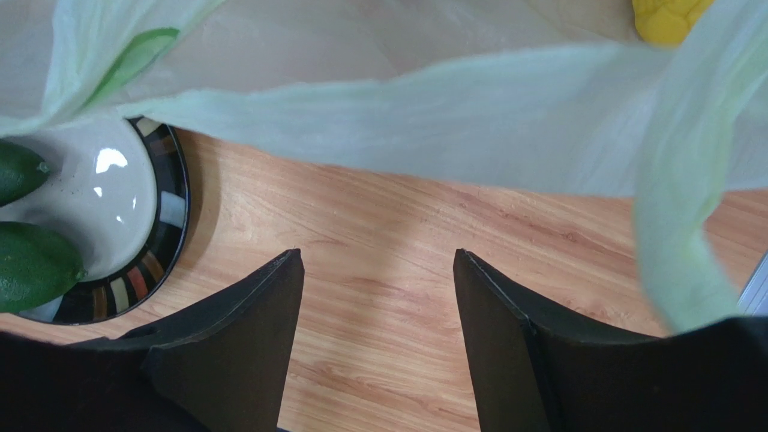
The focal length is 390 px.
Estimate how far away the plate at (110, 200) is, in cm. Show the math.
Real size ≈ 15.3 cm
Opposite edges: (80, 124), (116, 316)
Apparent size = √((116 − 80)² + (316 − 124)²) = 195 px
Depth = focal length × real size ÷ apparent size = 390 × 15.3 ÷ 195 = 30.6 cm
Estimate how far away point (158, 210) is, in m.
0.298
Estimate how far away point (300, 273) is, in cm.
15.1
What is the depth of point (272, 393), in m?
0.110
